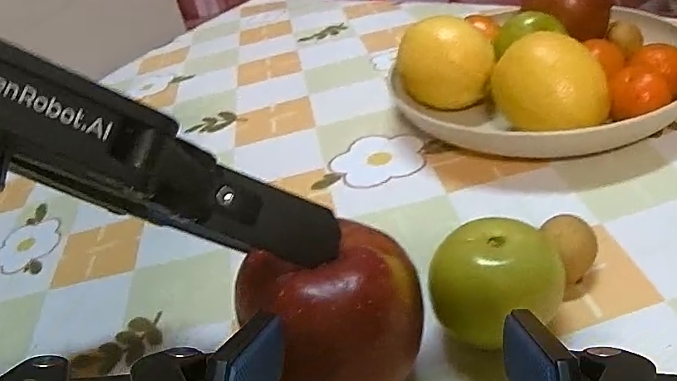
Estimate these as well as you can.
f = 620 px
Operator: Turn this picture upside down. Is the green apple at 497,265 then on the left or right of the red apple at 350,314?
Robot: Left
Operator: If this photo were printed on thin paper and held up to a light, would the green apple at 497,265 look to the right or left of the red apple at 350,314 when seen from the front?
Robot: Right
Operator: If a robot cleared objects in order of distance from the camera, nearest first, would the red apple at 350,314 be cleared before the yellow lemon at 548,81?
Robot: Yes
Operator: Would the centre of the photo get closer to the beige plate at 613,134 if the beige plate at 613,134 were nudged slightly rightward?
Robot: No
